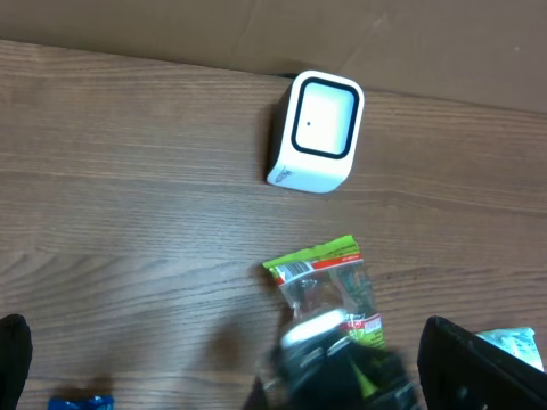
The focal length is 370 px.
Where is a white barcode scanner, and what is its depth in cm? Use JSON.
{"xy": [316, 125], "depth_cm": 41.7}
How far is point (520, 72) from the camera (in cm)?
50.0
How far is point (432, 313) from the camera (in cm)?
47.1
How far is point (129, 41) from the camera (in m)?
0.449
